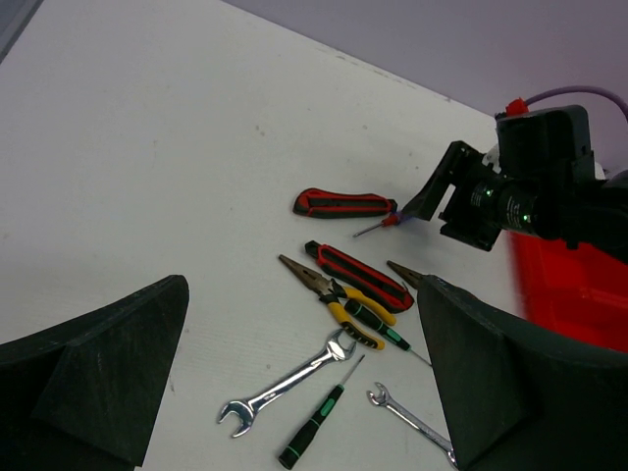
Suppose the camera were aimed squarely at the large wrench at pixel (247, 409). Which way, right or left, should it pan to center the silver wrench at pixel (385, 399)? Right.
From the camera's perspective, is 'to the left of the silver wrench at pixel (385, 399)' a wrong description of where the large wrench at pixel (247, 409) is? No.
